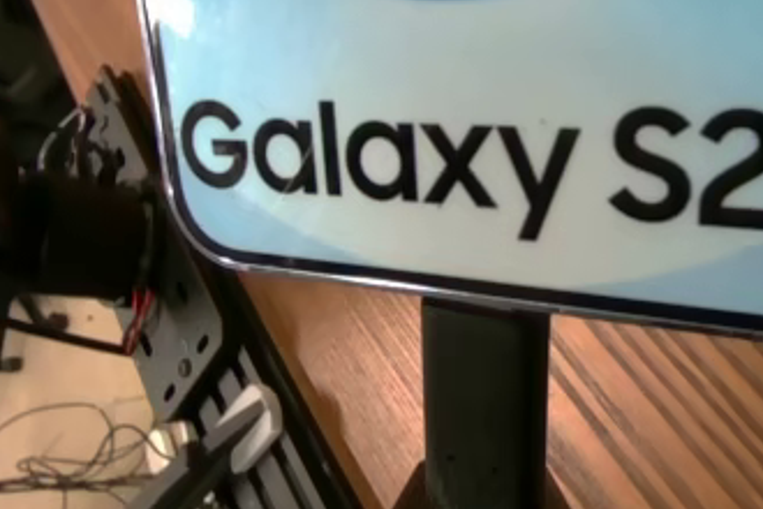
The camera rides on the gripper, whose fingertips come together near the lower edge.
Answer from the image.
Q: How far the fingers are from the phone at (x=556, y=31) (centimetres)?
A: I estimate 6.2 cm.
